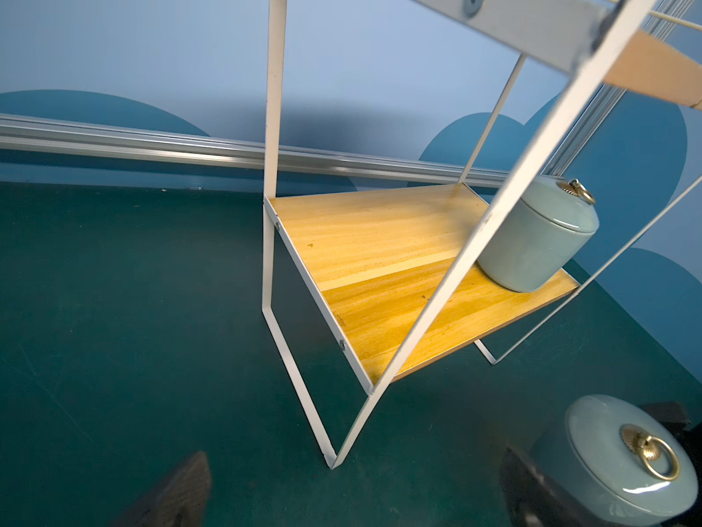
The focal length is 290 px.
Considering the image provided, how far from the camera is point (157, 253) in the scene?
402mm

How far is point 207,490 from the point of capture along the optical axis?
0.083 m

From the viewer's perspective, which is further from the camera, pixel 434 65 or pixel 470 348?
pixel 434 65

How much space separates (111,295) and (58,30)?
12.02 inches

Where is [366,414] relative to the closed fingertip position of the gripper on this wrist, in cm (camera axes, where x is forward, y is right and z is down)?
(11.3, 1.0, 4.5)

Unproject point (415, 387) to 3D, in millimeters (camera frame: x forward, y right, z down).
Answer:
(364, 82, 147)

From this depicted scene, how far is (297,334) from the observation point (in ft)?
1.219

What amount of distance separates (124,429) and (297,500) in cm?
17.0

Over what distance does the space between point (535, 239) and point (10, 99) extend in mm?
638

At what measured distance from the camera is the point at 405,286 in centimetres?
24.7

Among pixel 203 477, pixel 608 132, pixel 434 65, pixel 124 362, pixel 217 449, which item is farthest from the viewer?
pixel 608 132

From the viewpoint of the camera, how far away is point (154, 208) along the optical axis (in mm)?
457

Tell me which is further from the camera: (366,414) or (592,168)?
(592,168)

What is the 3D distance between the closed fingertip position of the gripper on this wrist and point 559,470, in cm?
20.3

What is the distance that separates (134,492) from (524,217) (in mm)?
385

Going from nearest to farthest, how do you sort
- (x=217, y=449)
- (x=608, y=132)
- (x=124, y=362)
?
(x=217, y=449), (x=124, y=362), (x=608, y=132)

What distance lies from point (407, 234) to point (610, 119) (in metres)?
0.723

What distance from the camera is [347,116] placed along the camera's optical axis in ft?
1.818

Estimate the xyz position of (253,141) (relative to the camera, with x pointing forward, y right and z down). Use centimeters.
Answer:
(52.8, -16.9, -19.7)

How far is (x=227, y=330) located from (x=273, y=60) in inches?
10.49

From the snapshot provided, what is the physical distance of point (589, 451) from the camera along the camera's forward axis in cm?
19.1

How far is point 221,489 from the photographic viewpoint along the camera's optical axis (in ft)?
0.820

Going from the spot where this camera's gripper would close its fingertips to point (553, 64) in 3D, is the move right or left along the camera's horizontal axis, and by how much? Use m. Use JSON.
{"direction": "right", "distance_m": 0.048}

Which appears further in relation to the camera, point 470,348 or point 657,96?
point 470,348

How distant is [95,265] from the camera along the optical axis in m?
0.367

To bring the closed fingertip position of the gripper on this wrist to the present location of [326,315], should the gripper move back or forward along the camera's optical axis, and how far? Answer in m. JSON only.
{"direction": "forward", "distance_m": 0.125}

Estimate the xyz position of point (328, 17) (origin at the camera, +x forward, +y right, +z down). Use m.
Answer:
(0.453, -0.032, -0.334)
